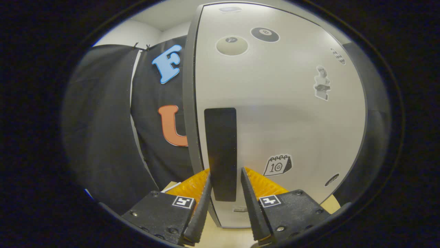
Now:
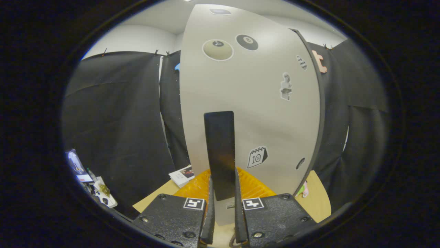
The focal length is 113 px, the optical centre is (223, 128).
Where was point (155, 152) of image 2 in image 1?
[130, 165]
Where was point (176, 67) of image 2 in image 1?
[153, 62]
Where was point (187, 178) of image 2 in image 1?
hidden
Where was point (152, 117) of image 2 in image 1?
[124, 123]
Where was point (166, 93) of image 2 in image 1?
[140, 94]
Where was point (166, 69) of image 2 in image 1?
[142, 65]
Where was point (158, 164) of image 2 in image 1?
[135, 180]
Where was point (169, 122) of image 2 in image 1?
[142, 129]
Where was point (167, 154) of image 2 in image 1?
[143, 167]
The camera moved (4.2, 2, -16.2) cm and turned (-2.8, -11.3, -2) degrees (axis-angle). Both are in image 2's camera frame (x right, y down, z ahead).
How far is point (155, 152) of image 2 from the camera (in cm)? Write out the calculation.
Match in image 1: (130, 165)
Lens distortion: too large to triangulate
Estimated depth ≈ 88.7 cm
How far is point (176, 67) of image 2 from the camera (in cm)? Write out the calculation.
Match in image 1: (153, 62)
Lens distortion: too large to triangulate
Estimated depth ≈ 82.3 cm
